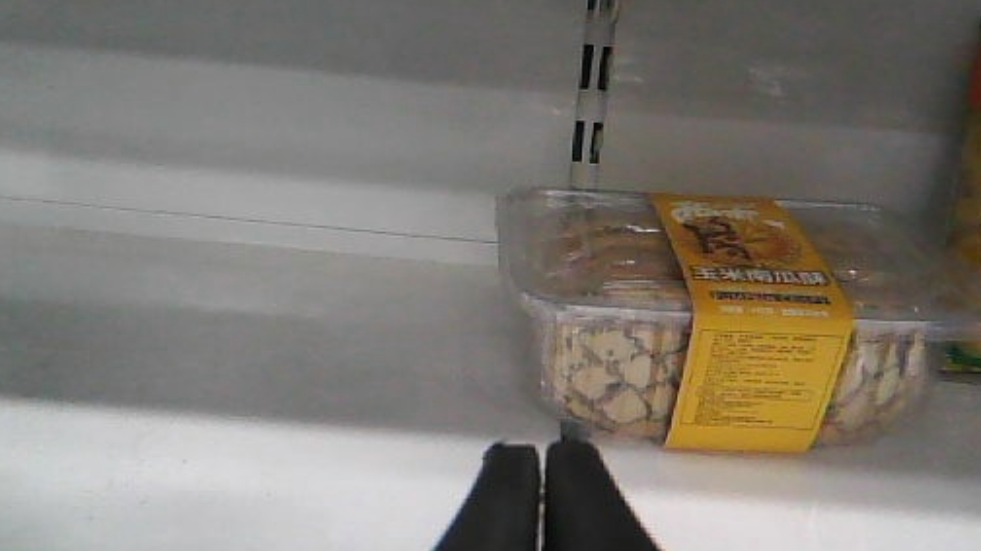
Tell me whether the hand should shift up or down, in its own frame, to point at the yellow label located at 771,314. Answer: Down.
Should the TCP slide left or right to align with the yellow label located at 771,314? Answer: Right.
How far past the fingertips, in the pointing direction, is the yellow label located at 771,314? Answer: Roughly 28.1 centimeters.
